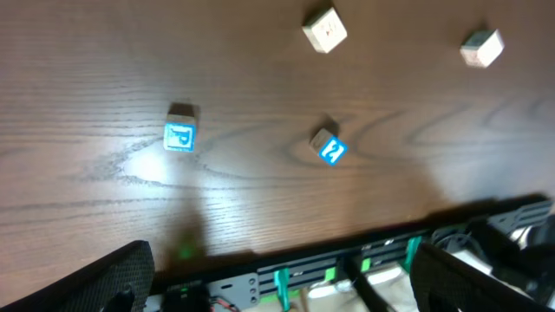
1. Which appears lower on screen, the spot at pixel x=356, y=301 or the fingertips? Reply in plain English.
In the image, the spot at pixel x=356, y=301 appears lower than the fingertips.
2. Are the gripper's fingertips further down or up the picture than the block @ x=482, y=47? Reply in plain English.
The gripper's fingertips are further down in the picture.
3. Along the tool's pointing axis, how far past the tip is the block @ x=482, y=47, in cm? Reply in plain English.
Estimated 30 cm.
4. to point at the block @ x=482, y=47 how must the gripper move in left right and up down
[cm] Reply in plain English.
Shift it 25 cm right and 4 cm up.
